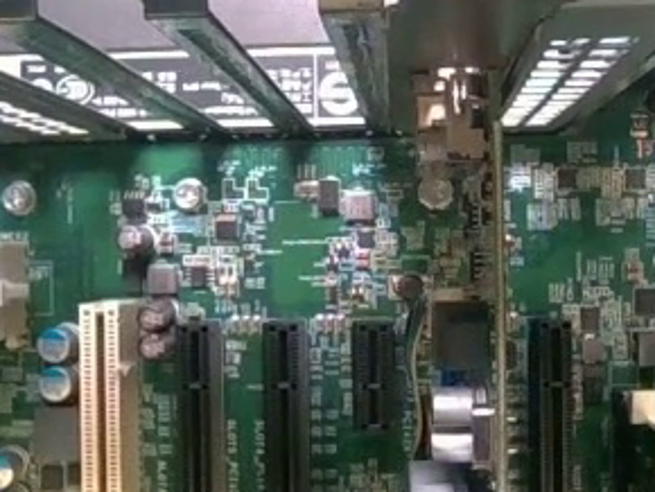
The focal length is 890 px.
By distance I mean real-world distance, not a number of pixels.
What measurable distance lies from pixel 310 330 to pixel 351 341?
0.44 inches

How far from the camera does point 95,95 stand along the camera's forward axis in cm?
16.7

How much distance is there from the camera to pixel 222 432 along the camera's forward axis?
0.213 meters

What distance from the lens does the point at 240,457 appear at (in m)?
0.214

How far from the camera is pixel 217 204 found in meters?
0.215

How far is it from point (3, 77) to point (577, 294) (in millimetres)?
132

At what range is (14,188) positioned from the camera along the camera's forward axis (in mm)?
219

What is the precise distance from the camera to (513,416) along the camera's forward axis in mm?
207

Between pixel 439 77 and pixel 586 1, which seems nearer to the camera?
pixel 586 1

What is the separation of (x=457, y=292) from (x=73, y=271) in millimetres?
93

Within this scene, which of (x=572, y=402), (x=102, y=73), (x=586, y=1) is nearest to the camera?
(x=586, y=1)

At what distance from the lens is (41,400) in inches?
8.57

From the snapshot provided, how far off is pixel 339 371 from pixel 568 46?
113 millimetres

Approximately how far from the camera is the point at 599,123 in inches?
8.12

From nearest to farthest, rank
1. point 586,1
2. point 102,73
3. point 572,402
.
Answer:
point 586,1 < point 102,73 < point 572,402

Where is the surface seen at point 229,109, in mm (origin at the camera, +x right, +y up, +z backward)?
(-21, 29, -191)

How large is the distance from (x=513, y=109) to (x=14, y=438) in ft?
0.465

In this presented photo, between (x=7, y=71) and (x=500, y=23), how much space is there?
0.080 m

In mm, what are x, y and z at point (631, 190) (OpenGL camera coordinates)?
(72, 13, -205)

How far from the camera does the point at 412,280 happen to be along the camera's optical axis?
0.209 metres

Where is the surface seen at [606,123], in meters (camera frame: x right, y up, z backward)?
(0.066, 0.029, -0.206)

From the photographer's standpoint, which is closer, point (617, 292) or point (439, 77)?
point (439, 77)
